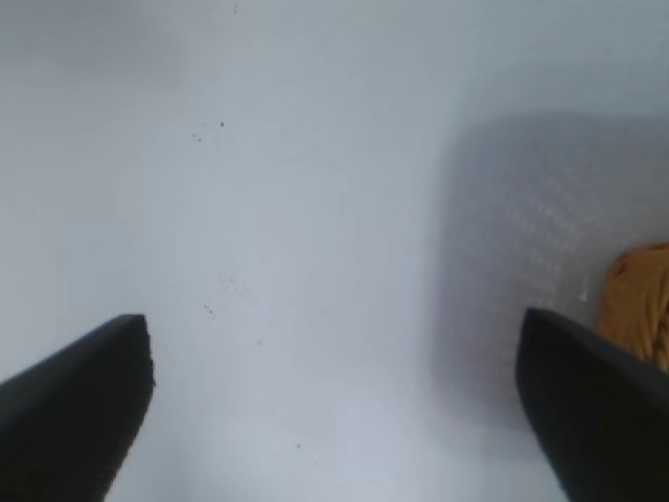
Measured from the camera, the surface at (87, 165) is 10.6 inches away.
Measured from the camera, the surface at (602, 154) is 10.9 inches away.
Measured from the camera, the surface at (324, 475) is 12.5 inches away.
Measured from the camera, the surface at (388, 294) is 11.5 inches away.
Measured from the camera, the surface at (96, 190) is 10.7 inches away.
